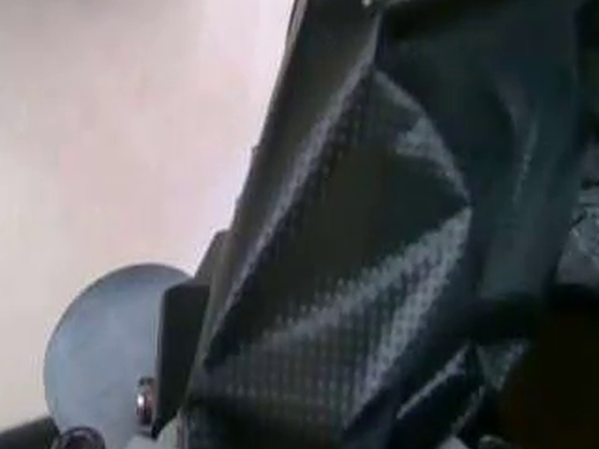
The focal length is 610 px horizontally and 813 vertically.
> Estimate the camera's range to the spot at pixel 180,146. Report lengths in meters. Just the number.
0.451
> What's the z-distance of the spot at pixel 0,109 from the camera? Report lengths in meters. Just the number.
0.345
> So how far is the spot at pixel 268,2 from the spot at pixel 180,146? Report lengths in meters. Just the number.
0.100
> Where along the depth axis is the spot at pixel 373,324, counting from the camera? Report lengths in meters. Just the number.
0.081
> distance from camera to the spot at pixel 128,92? Report lengths in meters. Just the number.
0.402
> How big is the depth gap between the spot at pixel 193,199 and the spot at pixel 369,257? Report lengths in meters. Just the number.
0.401
